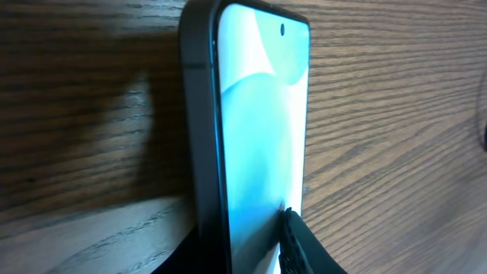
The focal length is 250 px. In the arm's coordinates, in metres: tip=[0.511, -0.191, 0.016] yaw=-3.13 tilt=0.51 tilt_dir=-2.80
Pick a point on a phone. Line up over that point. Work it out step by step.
Phone: pixel (246, 38)
Going straight down, the gripper lands at: (241, 225)
Gap right in the picture ~ -0.007 m, after correcting for the viewing angle (in raw pixels, the point is right of the landing spot)
Gap up in the picture ~ 0.066 m
Picture right, in the arm's axes = (cos(yaw), sin(yaw)) = (cos(-3.13), sin(-3.13)) = (-1.000, -0.012)
Picture up, in the arm's axes = (-sin(yaw), cos(yaw)) = (0.012, -1.000)
Move = gap right * picture right + gap up * picture up = -0.007 * (-1.000, -0.012) + 0.066 * (0.012, -1.000) = (0.008, -0.066) m
Goal = tip + move = (0.511, -0.191) + (0.008, -0.066) = (0.519, -0.257) m
Distance to move = sqrt(0.008**2 + (-0.066)**2) = 0.066 m
Lined up already (within 0.02 m)? 0.066 >= 0.02, so no
